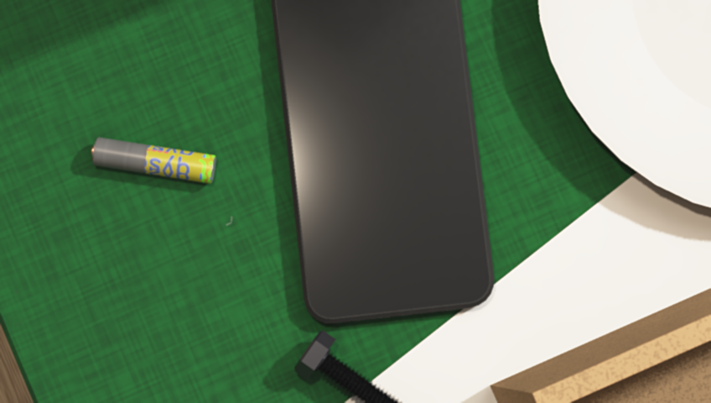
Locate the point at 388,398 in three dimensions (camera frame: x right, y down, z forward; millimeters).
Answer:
(12, 71, 533)

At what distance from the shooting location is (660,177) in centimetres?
53.6

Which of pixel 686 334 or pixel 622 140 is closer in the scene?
pixel 686 334

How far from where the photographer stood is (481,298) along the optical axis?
1.770 feet

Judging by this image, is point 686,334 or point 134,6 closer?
point 686,334

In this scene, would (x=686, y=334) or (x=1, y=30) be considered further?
(x=1, y=30)

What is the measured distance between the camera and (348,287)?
21.23 inches

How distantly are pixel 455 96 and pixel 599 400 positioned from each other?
0.403 feet

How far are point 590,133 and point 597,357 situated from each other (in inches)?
4.93

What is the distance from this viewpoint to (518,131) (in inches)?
21.84

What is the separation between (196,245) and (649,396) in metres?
0.175

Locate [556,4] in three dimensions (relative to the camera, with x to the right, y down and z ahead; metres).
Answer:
(0.074, -0.072, 0.543)

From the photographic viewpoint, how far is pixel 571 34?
1.783ft

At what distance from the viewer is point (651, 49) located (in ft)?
1.817

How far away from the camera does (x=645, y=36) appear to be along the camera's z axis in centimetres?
55.4

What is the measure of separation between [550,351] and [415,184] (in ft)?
0.259

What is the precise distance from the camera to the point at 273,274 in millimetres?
548
